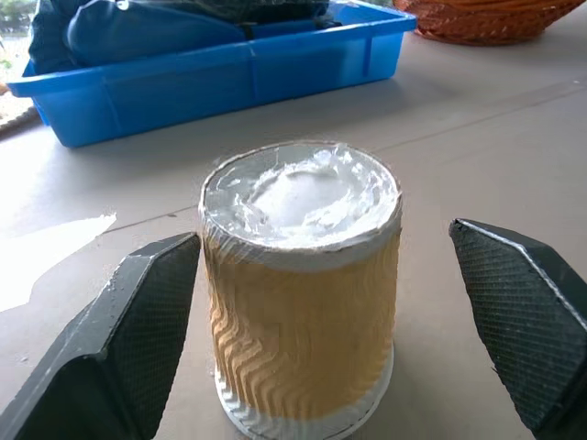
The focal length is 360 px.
Is the surface at (437, 387) or is the lone cup located at (302, 291) the farther one from the camera? Reply in plain English.
Answer:
My answer is the surface at (437, 387).
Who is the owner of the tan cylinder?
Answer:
The photo cannot show its owner
If I drew a straight line from the lone cup located at (302, 291) to the surface at (437, 387), how long would it be (centimeters)? Reply in plain English.
Answer:
Straight line: 7.8 centimeters.
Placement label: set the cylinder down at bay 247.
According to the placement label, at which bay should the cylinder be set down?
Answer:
Bay 247
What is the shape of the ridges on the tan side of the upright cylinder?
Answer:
Wavy
Is the surface at (156, 380) at a shallower depth than the surface at (320, 407)? Yes or no?
Answer:
Yes.
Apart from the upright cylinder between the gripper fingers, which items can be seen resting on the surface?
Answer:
A blue tray with dark blue contents, and an orange-brown rounded object
Need depth of the surface at (494, 303) from the camera. (Unit: centimeters) Reply in plain English.
Answer:
I'd say 8.0 centimeters.
